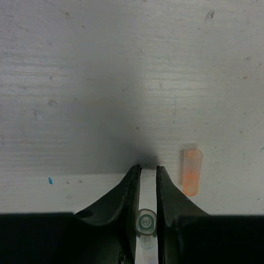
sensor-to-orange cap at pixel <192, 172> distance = 0.15 meters.
